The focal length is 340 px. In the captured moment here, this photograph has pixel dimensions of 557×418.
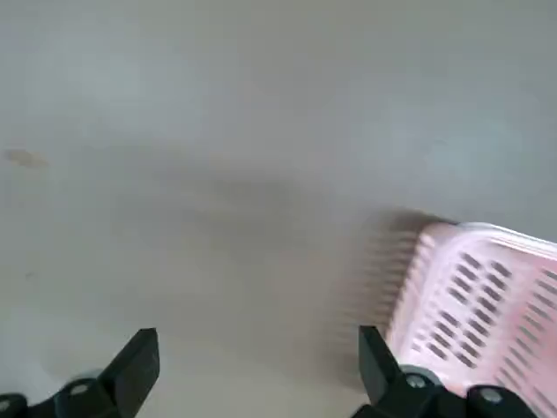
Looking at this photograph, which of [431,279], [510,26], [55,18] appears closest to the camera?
[431,279]

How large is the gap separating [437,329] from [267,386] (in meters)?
0.284

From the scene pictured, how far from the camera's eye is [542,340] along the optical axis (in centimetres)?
41.4

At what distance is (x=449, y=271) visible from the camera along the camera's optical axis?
0.483m

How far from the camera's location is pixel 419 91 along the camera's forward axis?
1.506 ft

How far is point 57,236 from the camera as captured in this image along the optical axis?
1.911ft

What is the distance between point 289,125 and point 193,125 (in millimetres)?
146

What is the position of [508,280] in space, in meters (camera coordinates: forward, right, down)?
(0.472, 0.322, 0.101)

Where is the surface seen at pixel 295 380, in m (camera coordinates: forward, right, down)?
(0.549, 0.028, 0.278)

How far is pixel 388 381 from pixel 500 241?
289 mm

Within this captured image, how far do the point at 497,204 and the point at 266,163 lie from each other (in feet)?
1.072

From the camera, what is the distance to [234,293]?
544mm

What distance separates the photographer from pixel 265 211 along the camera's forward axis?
0.517m

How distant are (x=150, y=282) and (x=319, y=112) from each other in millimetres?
384

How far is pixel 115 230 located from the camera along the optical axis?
0.563m

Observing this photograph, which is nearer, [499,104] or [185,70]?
[499,104]

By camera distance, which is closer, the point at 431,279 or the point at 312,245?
the point at 431,279

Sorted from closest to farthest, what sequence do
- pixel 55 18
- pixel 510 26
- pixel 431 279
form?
pixel 431 279, pixel 510 26, pixel 55 18

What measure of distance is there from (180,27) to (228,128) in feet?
0.532

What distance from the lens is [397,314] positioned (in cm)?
49.4

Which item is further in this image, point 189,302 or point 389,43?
point 189,302

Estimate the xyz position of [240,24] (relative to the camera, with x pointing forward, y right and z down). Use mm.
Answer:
(484, -55, -263)

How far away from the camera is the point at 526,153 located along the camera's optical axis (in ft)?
1.471
